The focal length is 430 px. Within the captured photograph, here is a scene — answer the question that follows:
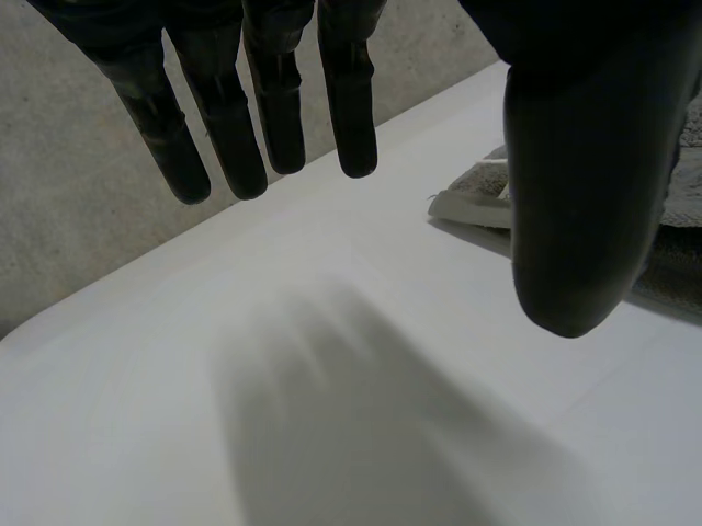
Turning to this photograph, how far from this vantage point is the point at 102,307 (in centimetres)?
49.1

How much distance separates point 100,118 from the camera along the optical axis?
1.706 feet

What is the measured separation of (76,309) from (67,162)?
7.06 inches

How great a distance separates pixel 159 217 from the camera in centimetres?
58.0

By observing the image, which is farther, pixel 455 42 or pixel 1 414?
pixel 455 42

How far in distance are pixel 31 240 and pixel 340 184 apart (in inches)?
15.34

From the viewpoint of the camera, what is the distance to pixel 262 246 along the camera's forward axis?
0.459 meters

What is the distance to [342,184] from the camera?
501 millimetres

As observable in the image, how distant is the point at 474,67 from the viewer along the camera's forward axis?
70.3cm

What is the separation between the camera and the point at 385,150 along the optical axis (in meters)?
0.535

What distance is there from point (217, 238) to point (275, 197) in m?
0.093

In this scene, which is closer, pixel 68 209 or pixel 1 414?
pixel 1 414

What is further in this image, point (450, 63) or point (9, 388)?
point (450, 63)

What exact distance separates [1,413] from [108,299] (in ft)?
0.510

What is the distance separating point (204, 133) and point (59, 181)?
0.603 ft

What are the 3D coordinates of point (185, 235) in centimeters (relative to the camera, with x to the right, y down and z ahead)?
(-22.7, -4.3, 58.7)

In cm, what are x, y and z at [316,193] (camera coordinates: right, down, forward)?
(-4.2, -8.7, 51.4)

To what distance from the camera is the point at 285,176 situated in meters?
0.622

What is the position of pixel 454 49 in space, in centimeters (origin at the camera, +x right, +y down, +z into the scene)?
(16.3, -34.6, 68.1)

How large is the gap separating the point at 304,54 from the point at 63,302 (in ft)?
1.508

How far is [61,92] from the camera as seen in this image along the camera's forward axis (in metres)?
0.497
